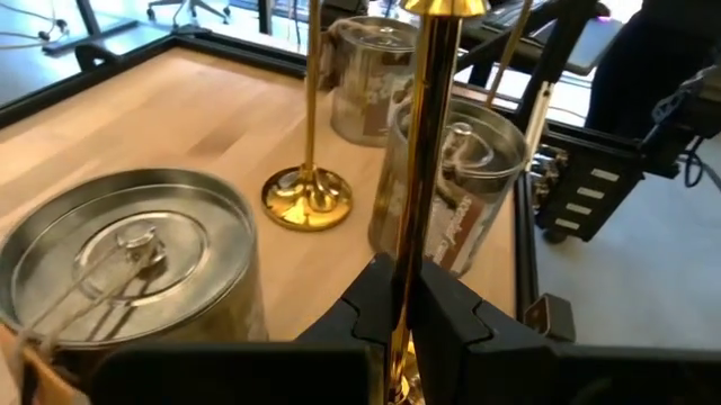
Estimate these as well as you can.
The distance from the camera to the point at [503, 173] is 176 mm.
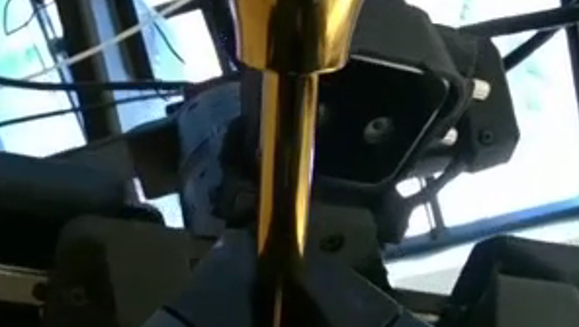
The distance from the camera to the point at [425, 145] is 183 mm.
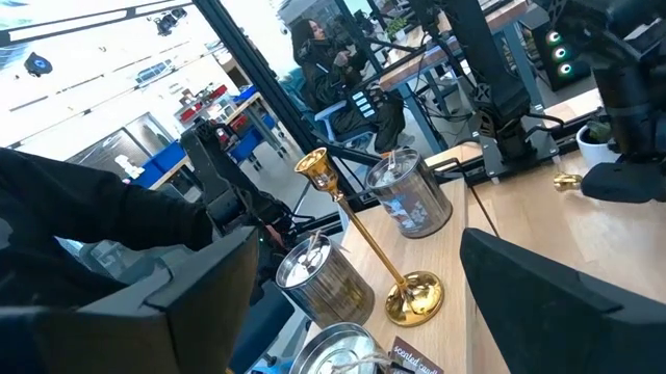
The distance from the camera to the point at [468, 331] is 300 mm.
